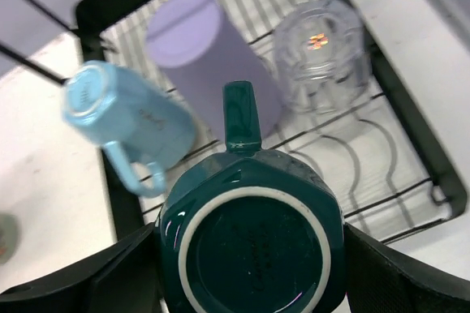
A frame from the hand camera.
The blue mug at (x=125, y=121) is the target. Which way does the dark teal mug at (x=255, y=261) have to move in the image to reach it, right or left? Answer: left
To place the dark teal mug at (x=255, y=261) at the blue mug at (x=125, y=121), would a person move it down or up in the picture? Answer: up
Is the blue mug at (x=125, y=121) too wide for the fingers, given they open to 200 mm? Answer: no
In comparison to the dark teal mug at (x=255, y=261), how is the blue mug at (x=125, y=121) placed relative to the camera: closer or farther? Answer: farther
